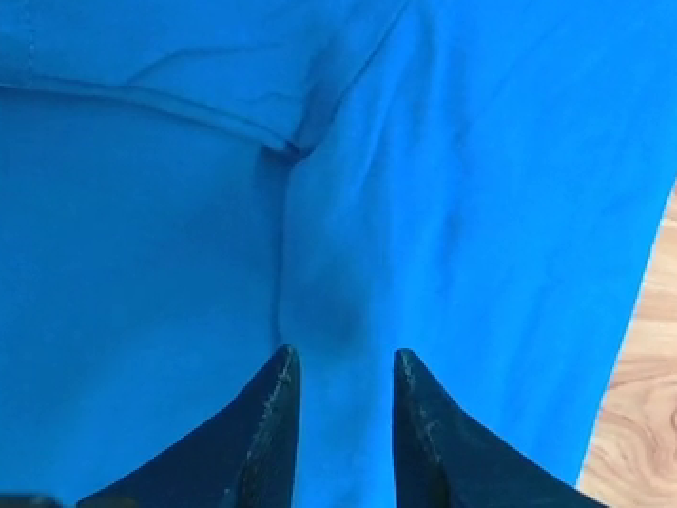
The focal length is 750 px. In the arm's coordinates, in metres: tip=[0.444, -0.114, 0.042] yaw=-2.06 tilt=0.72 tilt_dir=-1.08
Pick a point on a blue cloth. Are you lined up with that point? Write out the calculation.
Blue cloth: at (204, 88)
Going straight down, the gripper lands at: (309, 345)
Offset right in the image ≈ -0.021 m
Offset up in the image ≈ 0.056 m
Image right, in the arm's axes = (cos(yaw), sin(yaw)) = (cos(-2.06), sin(-2.06)) = (-0.470, -0.883)
Image up, in the arm's axes = (-sin(yaw), cos(yaw)) = (0.883, -0.470)
Move = offset right × image right + offset up × image up = -0.021 × (-0.470, -0.883) + 0.056 × (0.883, -0.470) = (0.059, -0.008) m
Goal = tip + move = (0.444, -0.114) + (0.059, -0.008) = (0.503, -0.122) m
Length of the move = √(0.059² + (-0.008)²) = 0.060 m
Lined up (within 0.02 m)? 0.060 ≥ 0.02, so no
